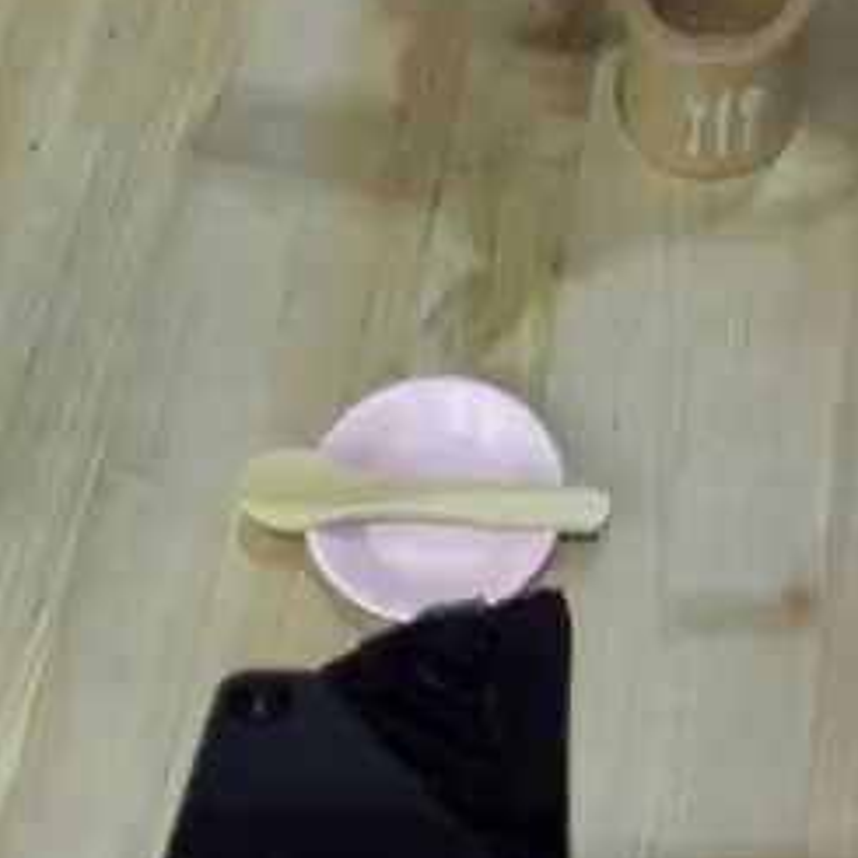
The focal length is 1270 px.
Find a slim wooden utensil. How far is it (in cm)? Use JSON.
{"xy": [429, 506], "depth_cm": 37.8}
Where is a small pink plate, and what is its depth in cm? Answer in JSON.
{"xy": [439, 425], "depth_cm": 39.5}
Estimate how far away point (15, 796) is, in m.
0.37
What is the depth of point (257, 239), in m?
0.43
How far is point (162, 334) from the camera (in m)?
0.42
